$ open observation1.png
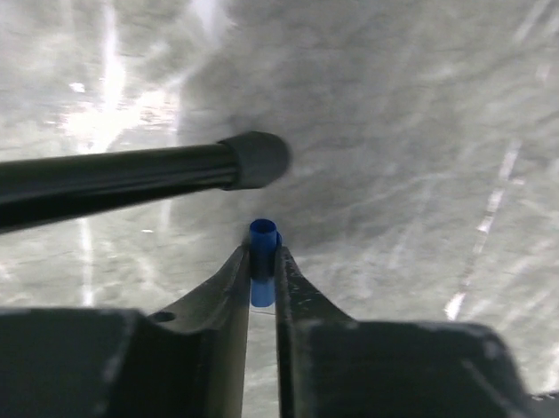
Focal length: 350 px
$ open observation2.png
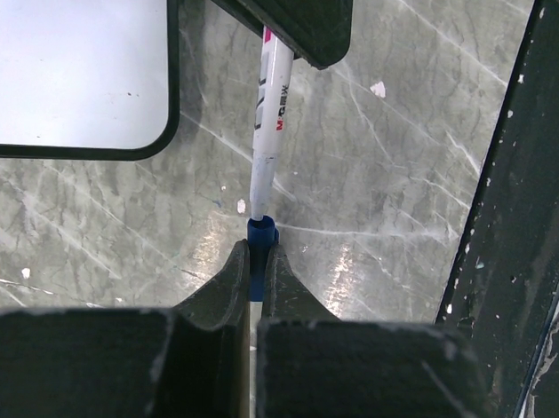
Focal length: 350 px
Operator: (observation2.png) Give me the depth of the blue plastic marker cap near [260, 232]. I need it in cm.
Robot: 13.5
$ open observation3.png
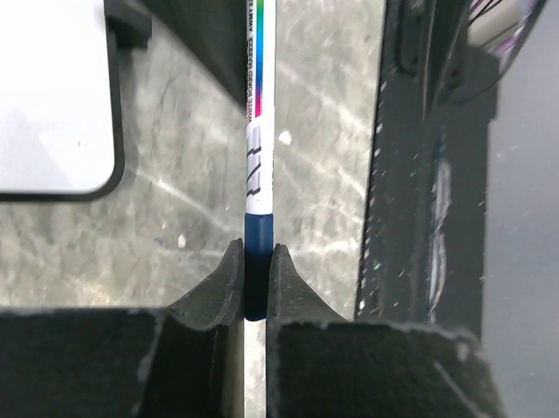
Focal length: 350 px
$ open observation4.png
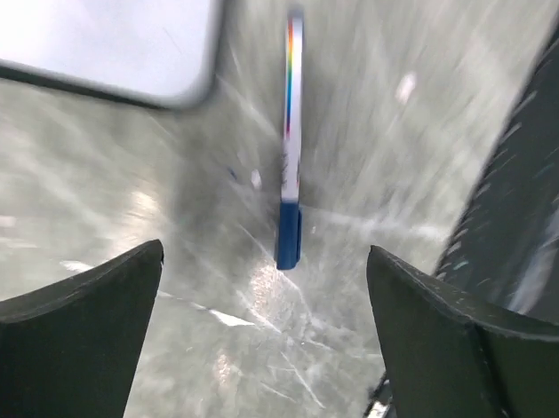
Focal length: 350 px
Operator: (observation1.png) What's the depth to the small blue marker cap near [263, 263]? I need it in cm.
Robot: 14.2
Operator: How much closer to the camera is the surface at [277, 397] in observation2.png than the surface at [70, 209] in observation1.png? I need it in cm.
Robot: 3.9
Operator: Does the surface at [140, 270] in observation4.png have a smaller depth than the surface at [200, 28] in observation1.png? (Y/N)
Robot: N
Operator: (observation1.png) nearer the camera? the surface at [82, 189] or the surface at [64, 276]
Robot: surface at [82, 189]
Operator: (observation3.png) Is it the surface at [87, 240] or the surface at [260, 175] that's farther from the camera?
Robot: surface at [87, 240]
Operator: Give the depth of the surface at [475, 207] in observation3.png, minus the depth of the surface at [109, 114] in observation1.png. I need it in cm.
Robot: 19.0
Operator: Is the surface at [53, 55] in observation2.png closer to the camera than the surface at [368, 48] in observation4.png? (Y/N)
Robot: Y
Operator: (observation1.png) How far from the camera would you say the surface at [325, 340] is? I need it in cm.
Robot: 3.3
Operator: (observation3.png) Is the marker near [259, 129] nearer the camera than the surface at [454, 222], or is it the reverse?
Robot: marker near [259, 129]
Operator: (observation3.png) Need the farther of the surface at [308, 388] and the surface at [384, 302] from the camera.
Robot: surface at [384, 302]
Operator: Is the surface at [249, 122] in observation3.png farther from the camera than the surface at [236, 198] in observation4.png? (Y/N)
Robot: N
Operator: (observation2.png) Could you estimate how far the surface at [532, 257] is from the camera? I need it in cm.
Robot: 20.7
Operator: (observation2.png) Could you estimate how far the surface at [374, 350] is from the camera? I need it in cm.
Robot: 3.3
